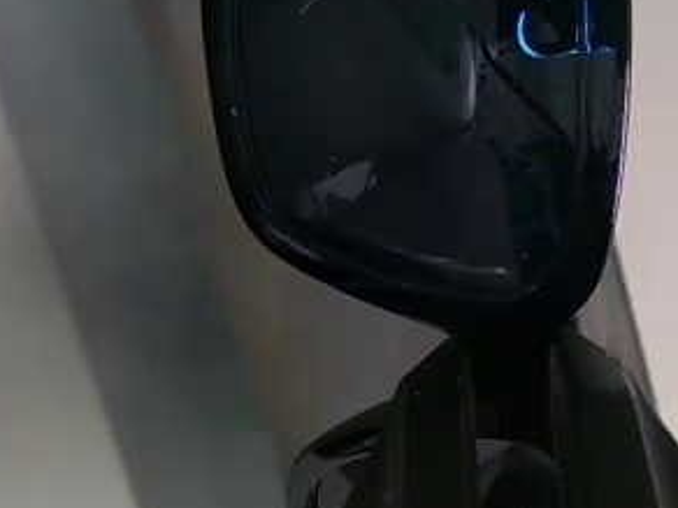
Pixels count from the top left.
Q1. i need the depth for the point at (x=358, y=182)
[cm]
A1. about 12.2 centimeters

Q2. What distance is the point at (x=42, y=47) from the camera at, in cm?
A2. about 17.6 centimeters

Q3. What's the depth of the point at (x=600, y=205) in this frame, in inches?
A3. about 4.5 inches

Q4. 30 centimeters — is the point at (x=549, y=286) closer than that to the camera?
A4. yes

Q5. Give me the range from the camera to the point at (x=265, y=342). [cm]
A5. about 18.7 centimeters

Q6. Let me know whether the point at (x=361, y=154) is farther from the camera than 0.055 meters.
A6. yes

